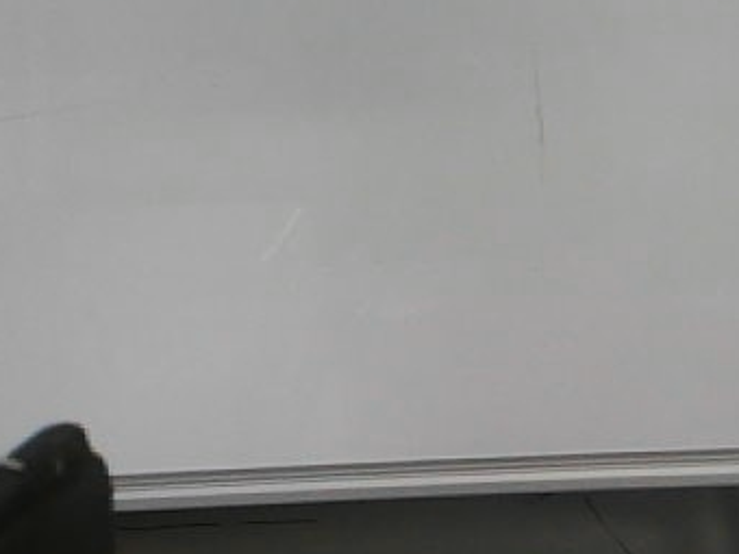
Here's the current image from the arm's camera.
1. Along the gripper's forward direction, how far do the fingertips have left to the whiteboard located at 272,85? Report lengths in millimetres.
Around 245 millimetres forward.
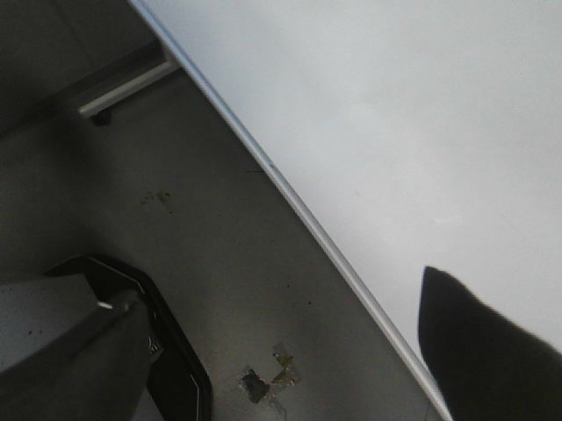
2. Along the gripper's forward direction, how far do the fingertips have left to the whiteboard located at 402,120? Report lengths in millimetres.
Around 258 millimetres forward.
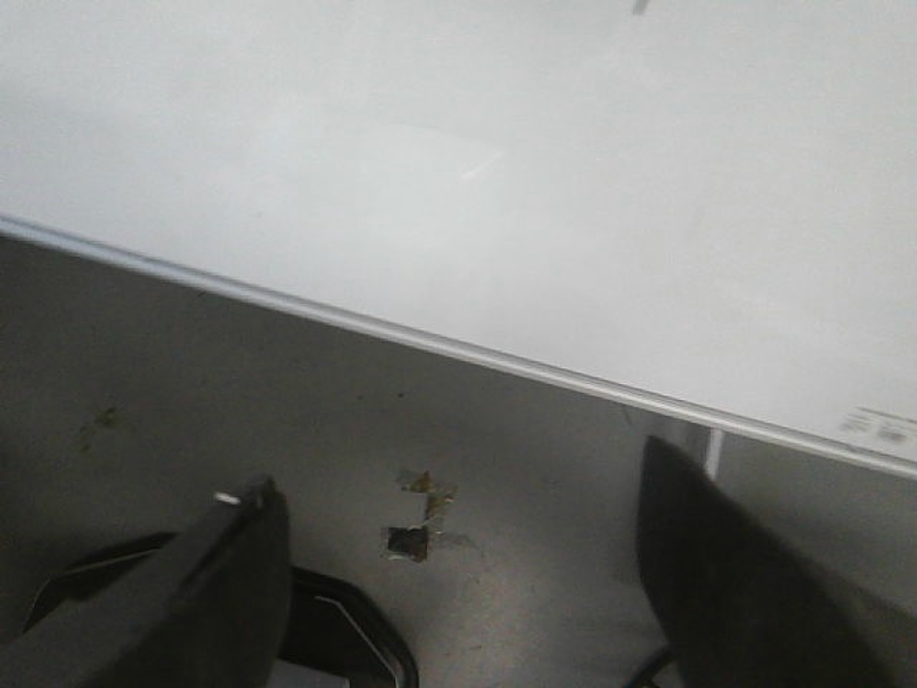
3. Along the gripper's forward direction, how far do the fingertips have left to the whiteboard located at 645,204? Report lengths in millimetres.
Around 299 millimetres forward.
